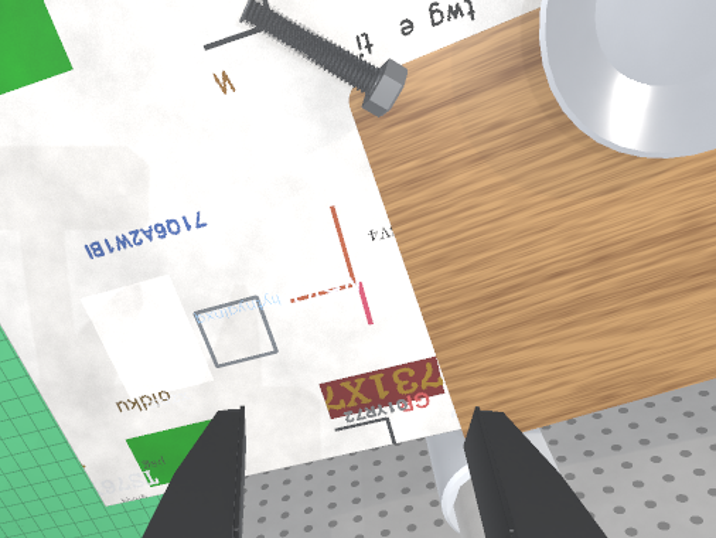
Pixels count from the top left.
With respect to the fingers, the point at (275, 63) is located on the left.
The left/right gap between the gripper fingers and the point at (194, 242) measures 69 millimetres left.
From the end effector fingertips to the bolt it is 286 millimetres.
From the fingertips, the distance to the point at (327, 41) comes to 293 millimetres.
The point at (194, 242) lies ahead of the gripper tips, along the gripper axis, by 277 millimetres.
